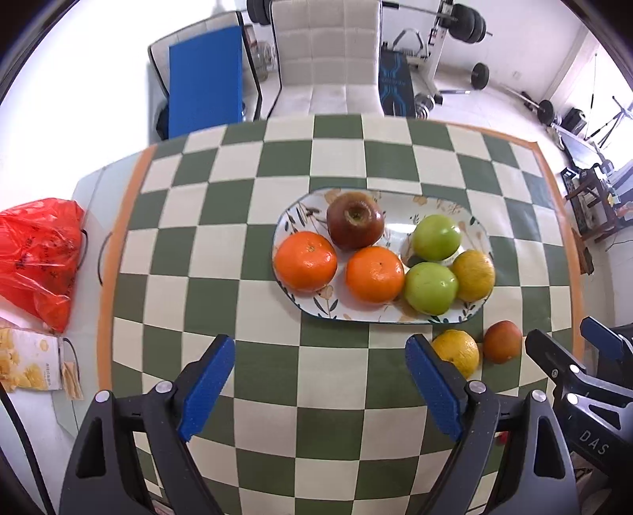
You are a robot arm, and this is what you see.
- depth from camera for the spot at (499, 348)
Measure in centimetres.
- 21.0 cm
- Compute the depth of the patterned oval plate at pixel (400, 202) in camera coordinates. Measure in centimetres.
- 28.1 cm
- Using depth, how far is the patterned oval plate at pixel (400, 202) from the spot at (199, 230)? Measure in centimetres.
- 27.3 cm
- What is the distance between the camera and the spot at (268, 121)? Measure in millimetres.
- 353 mm
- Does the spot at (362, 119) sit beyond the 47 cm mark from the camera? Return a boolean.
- False
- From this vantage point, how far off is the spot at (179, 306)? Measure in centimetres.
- 28.5 cm
